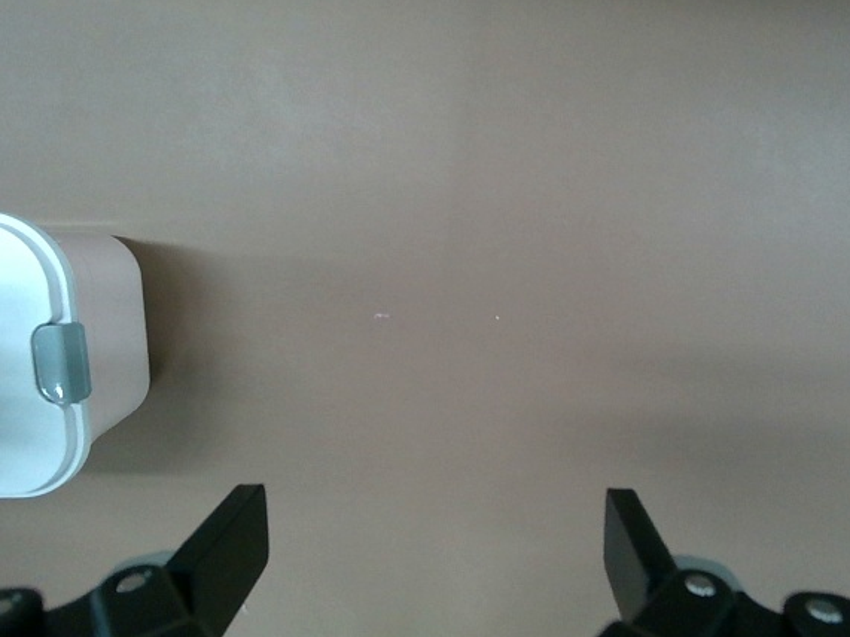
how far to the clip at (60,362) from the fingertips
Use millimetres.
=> Something like 420 mm.
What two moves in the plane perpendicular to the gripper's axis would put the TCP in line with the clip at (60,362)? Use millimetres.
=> Move the gripper 312 mm left and 26 mm down.
